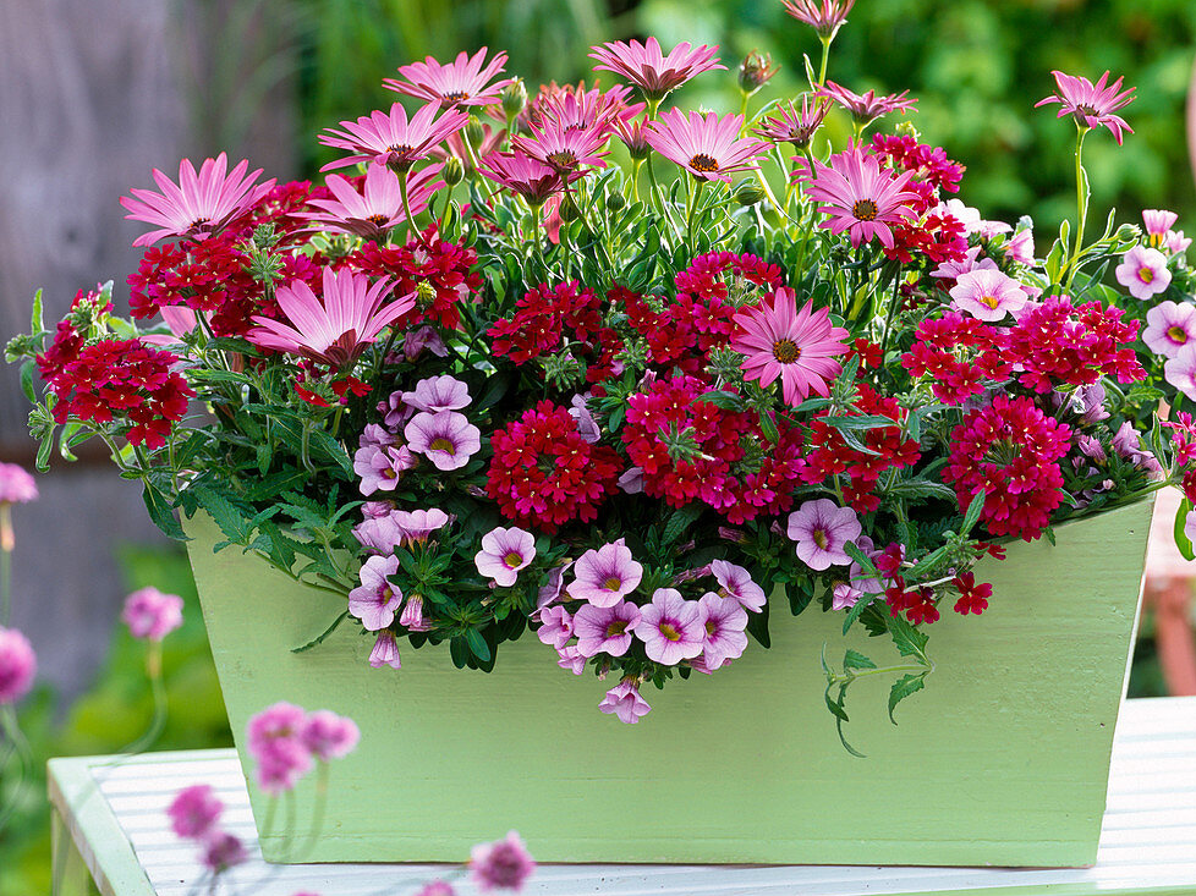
What's the distance from my viewpoint to the green wooden planter box? I need it in mm.
Answer: 1038 mm
Need the green wooden planter box's length. I need it in mm.
Answer: 450 mm
